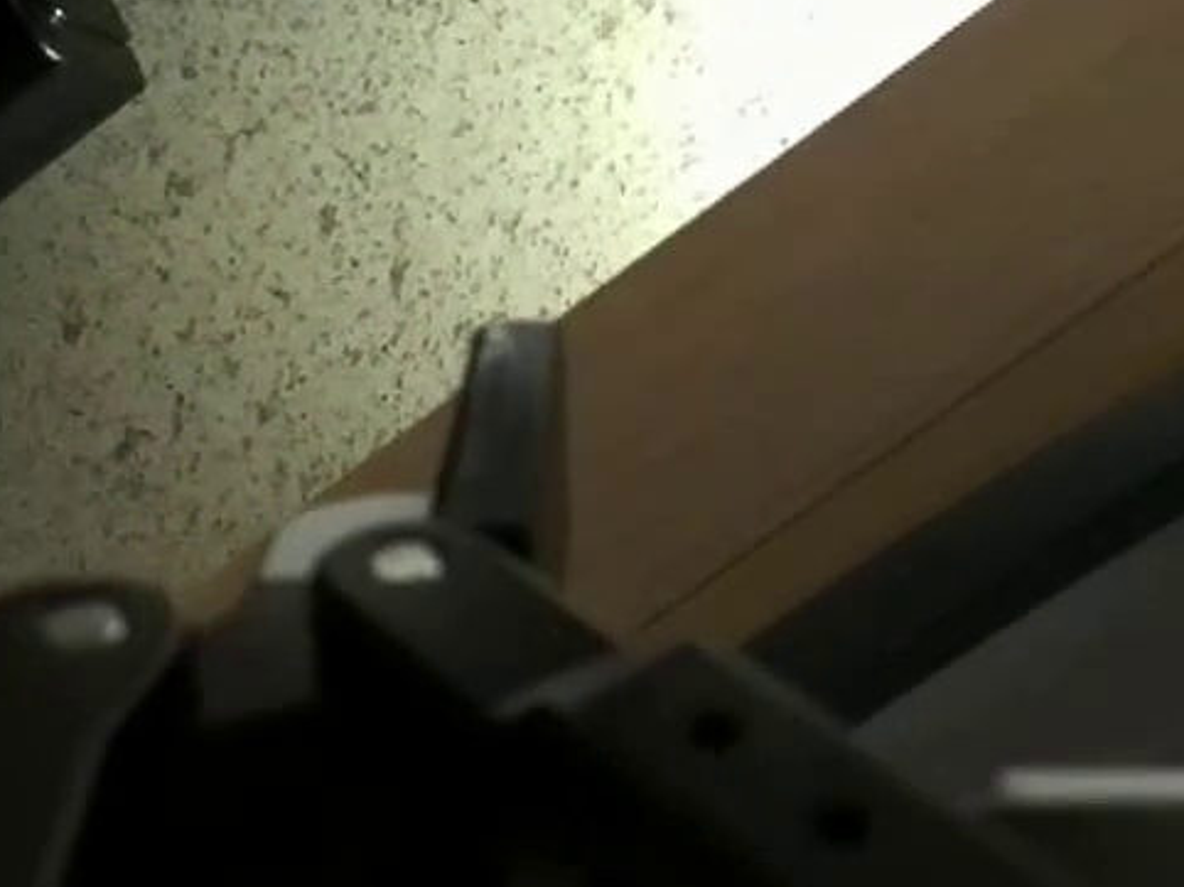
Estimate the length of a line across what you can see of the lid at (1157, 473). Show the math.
True size ≈ 1.8 cm
Endpoints: (1119, 405), (1181, 517)
Size in the image = √((1181 - 1119)² + (517 - 405)²) = 128 px
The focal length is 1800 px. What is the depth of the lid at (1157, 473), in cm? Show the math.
Depth = focal length · true size / size in the image = 1800 · 1.8 / 128 = 25.3 cm
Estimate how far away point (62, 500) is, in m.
0.665
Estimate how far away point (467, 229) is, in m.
0.644
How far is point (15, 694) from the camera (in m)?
0.102
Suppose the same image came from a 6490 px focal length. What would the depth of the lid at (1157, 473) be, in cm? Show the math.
Depth = focal length · true size / size in the image = 6490 · 1.8 / 128 = 91.3 cm
